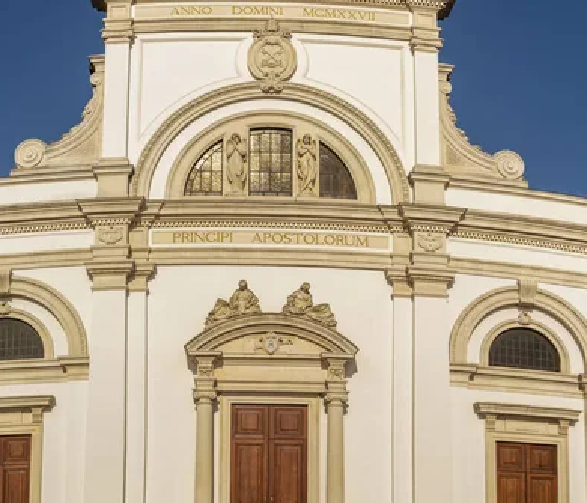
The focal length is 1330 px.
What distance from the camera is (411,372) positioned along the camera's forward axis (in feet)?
94.7

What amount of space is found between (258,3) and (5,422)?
434 inches

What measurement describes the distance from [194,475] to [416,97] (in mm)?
9859

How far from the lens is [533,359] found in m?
30.6

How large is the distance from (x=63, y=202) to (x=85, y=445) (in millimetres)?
5321

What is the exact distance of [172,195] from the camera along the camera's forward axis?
29.4 metres

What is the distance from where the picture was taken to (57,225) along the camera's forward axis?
29.5 meters

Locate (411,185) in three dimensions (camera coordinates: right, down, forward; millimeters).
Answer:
(2635, -1462, 29777)

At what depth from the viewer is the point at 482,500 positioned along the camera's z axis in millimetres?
29203

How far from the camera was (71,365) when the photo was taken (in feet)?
94.3

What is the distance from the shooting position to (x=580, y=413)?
30.3m

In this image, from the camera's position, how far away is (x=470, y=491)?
95.5ft

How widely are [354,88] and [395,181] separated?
7.88 ft

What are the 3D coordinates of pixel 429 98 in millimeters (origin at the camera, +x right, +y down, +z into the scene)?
(3116, -3497, 30502)

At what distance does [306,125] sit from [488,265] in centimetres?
517

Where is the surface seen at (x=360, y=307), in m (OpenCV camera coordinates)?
(1.46, 1.23, 29.10)

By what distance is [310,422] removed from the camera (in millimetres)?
28503

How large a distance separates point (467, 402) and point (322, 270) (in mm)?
4325
